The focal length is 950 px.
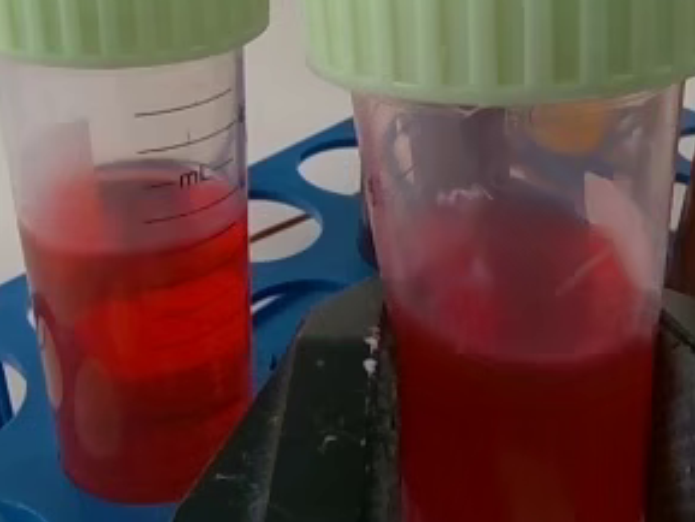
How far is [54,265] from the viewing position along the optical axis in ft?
0.394

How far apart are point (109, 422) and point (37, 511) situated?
0.67 inches

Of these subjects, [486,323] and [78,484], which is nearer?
[486,323]

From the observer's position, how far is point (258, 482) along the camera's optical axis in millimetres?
68

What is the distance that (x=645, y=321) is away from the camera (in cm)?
7.7

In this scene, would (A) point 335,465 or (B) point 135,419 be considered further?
(B) point 135,419

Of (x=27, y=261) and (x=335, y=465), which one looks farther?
(x=27, y=261)

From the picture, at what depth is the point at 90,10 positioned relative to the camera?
0.099 meters

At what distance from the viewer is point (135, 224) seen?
117mm

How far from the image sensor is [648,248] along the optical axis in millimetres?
74

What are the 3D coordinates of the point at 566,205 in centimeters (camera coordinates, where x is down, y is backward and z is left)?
(-0.4, -7.0, -1.6)

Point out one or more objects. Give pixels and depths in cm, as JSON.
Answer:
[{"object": "red test tube", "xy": [523, 458], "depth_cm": 7.7}]

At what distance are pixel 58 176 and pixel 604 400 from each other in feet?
0.226

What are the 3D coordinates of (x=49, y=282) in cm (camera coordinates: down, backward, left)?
(0.3, -12.2, 3.7)

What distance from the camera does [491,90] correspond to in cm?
6.4

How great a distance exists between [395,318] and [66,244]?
2.08 inches

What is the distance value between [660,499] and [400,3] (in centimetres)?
4.9

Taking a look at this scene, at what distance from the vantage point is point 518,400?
7.5 centimetres
